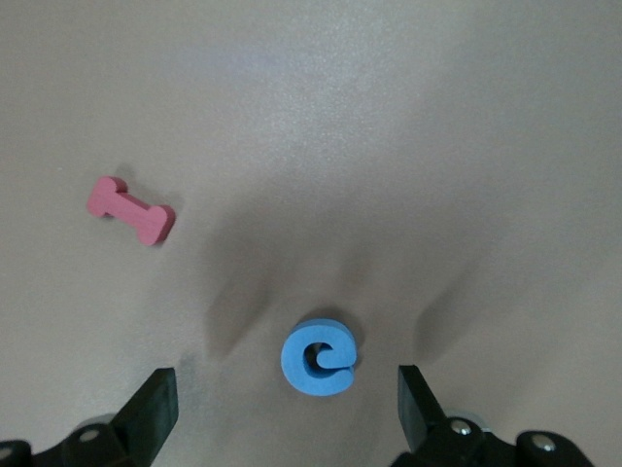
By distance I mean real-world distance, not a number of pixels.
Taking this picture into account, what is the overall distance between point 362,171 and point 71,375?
15.8 cm

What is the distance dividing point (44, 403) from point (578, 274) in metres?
0.24

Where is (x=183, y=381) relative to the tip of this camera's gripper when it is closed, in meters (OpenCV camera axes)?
(-0.047, 0.006, 0.004)

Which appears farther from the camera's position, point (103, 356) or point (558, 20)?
point (103, 356)

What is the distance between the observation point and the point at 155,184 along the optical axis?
0.16 metres

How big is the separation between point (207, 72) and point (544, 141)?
0.14 m

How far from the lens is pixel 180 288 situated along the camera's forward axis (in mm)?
162

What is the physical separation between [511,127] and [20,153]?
20.3cm

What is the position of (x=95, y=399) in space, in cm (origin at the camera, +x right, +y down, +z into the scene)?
(-9.9, 7.5, 17.0)

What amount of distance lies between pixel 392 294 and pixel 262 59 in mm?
109

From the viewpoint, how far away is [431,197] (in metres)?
0.15

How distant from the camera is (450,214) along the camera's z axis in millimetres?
154

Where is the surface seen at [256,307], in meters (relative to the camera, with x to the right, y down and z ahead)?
(-0.025, 0.031, 0.162)

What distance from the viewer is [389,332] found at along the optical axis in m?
0.16

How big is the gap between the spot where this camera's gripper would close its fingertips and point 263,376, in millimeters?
12

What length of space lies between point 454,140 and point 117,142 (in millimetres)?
138

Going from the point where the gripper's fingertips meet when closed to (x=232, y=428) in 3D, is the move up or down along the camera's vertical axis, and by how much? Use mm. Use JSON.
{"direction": "down", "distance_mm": 28}

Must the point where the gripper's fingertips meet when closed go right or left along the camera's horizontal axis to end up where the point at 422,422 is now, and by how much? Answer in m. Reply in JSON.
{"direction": "right", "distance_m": 0.045}

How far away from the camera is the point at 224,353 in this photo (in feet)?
0.54

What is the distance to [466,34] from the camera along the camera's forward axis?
0.14 m

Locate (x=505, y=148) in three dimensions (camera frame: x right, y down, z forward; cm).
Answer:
(7.7, -3.5, 15.0)

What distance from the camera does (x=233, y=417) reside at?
0.17 metres

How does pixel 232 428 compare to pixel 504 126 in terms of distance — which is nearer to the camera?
pixel 504 126

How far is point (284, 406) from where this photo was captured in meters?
0.17

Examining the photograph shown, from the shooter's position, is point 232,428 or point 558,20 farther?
point 232,428
